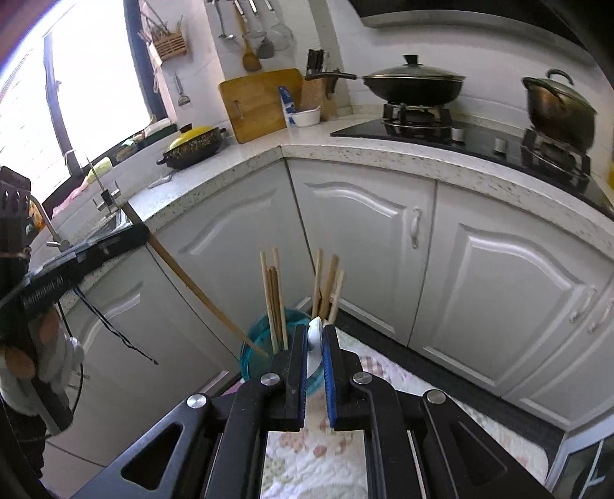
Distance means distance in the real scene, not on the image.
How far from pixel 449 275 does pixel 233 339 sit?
0.721 meters

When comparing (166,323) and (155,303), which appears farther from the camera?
(166,323)

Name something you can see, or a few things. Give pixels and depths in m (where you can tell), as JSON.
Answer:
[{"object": "chopsticks", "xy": [274, 303]}, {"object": "white spoon", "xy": [314, 338], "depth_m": 0.123}]

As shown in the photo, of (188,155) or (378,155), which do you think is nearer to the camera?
(378,155)

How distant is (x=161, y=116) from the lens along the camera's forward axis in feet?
2.516

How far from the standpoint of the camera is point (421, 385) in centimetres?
32.1

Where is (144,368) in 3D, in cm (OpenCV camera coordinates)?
(-50.2, 29.2, 54.9)

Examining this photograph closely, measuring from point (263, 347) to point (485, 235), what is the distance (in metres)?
0.453

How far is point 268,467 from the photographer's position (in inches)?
10.56

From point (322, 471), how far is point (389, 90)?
0.843 meters

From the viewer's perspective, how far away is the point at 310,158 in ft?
1.923

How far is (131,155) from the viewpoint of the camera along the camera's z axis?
716 mm

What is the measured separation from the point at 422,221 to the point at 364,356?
1.012ft

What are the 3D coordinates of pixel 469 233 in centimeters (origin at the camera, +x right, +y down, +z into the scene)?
(32.3, -7.8, 39.5)

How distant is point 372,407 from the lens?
0.208 feet

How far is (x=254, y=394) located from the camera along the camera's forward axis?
0.068 metres

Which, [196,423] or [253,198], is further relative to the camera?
[253,198]

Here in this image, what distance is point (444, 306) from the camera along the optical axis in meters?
0.566
